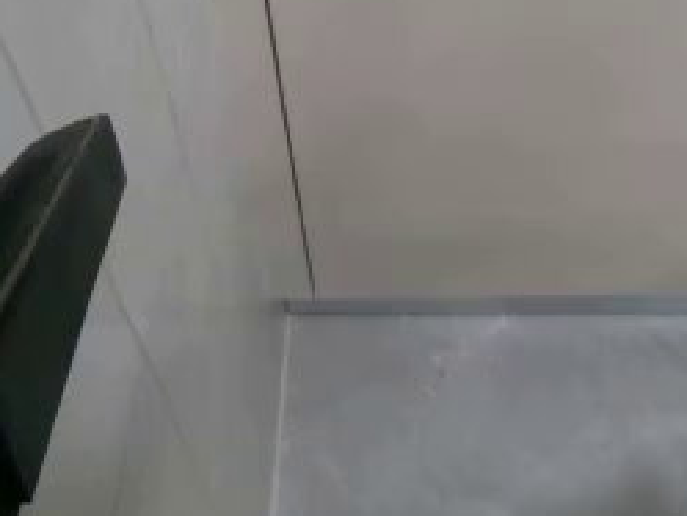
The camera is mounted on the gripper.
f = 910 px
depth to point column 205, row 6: 506 mm
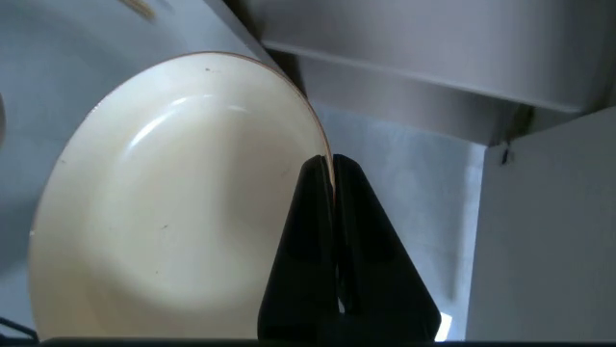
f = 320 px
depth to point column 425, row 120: 665 mm
